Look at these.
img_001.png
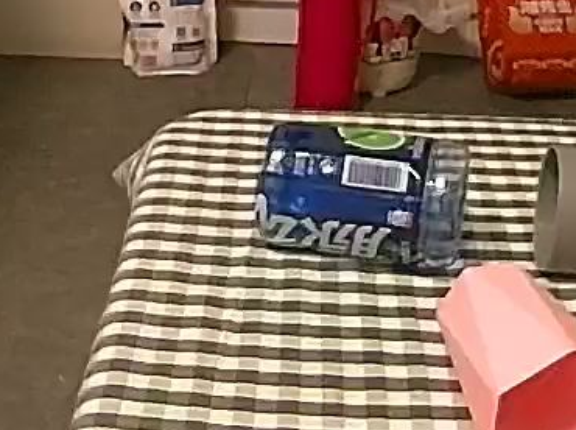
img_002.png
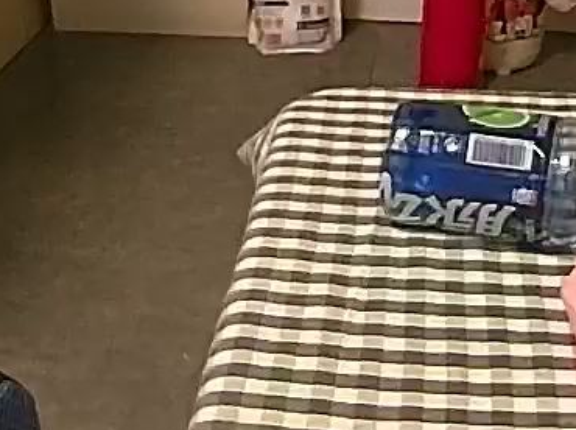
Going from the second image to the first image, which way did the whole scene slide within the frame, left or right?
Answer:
Left
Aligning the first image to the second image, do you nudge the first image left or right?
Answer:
Right
